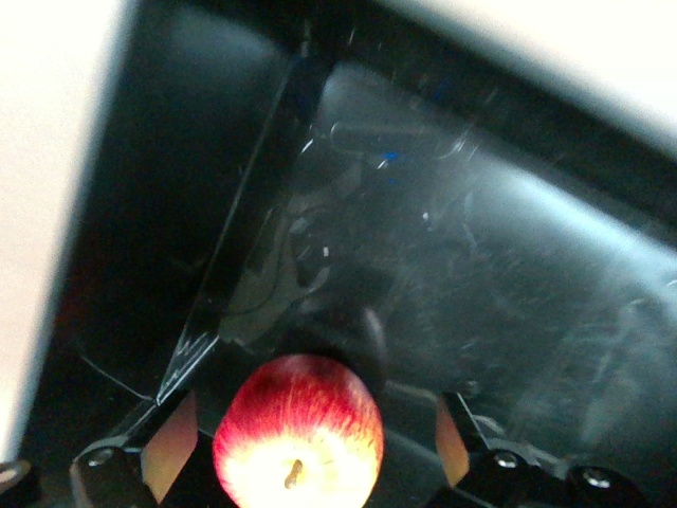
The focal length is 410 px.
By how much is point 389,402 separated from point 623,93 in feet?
0.575

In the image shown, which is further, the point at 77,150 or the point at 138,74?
the point at 77,150

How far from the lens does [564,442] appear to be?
20.7 cm

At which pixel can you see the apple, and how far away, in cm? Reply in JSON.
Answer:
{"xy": [298, 428], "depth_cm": 15.9}

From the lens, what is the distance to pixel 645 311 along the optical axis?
0.601 feet

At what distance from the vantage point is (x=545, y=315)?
0.190m

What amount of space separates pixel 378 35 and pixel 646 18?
0.100 m

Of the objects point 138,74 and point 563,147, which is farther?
point 563,147

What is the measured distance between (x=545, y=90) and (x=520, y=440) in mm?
169

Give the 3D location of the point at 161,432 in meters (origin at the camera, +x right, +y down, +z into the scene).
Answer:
(-0.054, 0.052, 0.121)

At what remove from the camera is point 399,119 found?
177mm

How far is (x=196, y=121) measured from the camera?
143mm

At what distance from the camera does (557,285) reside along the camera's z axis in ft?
0.609

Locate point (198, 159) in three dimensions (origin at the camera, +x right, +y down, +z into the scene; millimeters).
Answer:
(-55, -38, 156)

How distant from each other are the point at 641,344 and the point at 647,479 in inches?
2.98

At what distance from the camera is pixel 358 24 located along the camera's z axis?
16.7 cm

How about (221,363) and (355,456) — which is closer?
(355,456)

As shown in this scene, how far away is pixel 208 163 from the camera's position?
6.47 inches
